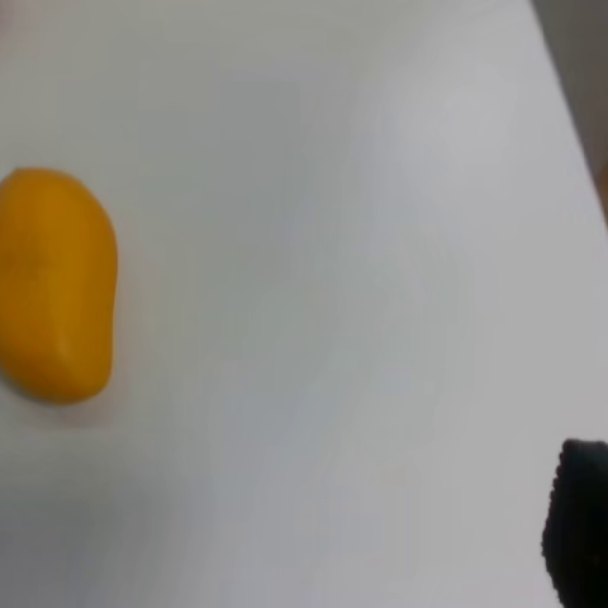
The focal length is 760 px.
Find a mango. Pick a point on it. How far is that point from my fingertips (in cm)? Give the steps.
Where the fingertips would meet: at (245, 504), depth ≈ 12.0 cm
Mango: at (48, 246), depth ≈ 35.3 cm
Forward = object depth - fingertip depth = 35.3 - 12.0 = 23.3 cm
Right of the fingertips ≈ -8.2 cm
Down from the fingertips ≈ -6.0 cm
Total distance = sqrt(forward^2 + right^2 + down^2) = sqrt(23.3^2 + (-8.2)^2 + (-6.0)^2) = 25.4 cm
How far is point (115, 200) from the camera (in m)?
0.428
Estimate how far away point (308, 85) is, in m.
0.469
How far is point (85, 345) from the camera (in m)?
0.347
